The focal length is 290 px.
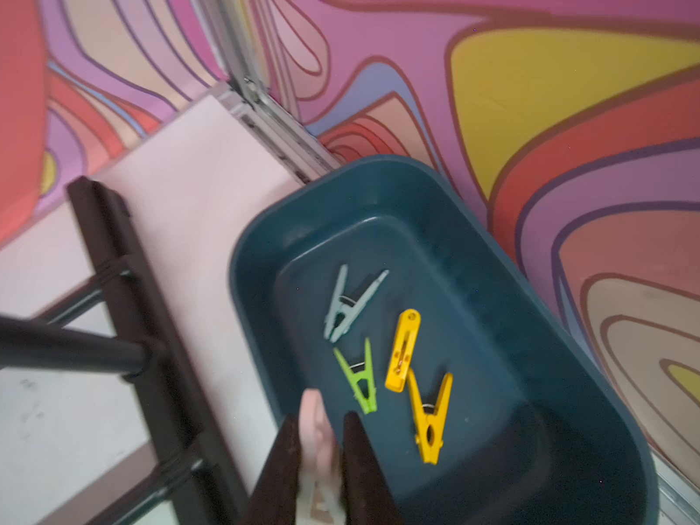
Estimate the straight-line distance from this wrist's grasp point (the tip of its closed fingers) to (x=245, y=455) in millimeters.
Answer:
161

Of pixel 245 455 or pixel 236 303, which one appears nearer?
pixel 236 303

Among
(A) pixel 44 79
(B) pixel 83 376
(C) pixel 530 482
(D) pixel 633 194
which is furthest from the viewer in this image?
(A) pixel 44 79

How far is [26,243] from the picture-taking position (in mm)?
289

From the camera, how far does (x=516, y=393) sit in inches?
8.61

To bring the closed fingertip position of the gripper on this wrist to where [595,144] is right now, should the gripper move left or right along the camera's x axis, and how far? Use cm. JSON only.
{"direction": "right", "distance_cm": 11.1}

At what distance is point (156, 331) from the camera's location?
0.221 m

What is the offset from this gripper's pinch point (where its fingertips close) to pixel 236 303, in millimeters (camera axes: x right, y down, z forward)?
(-67, -25, 92)

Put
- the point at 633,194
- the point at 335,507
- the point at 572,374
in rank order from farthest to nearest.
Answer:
the point at 572,374
the point at 633,194
the point at 335,507

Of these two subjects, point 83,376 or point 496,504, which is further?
point 83,376

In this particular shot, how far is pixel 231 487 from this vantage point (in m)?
0.188

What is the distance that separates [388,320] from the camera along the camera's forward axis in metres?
0.239

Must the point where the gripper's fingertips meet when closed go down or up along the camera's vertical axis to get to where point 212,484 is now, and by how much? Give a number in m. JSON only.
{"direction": "down", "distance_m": 0.085}

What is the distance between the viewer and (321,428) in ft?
0.261

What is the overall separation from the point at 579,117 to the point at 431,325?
15.1cm

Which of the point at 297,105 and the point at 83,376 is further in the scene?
the point at 297,105

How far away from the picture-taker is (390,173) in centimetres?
22.9

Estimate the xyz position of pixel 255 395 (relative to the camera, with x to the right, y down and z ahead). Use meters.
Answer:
(-0.076, 0.098, 0.226)

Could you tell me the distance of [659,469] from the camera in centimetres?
21.2

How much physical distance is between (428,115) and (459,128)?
2.5 cm

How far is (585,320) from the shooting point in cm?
20.1

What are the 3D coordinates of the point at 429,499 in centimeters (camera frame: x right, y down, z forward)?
(5.1, 14.7, 20.0)

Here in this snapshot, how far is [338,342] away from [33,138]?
37.4 centimetres

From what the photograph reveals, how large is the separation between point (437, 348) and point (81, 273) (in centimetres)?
34.4

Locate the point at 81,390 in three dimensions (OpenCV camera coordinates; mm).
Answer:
(-235, 104, 235)

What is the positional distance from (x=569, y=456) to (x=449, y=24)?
23.8cm

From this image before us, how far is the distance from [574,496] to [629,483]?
0.106 ft
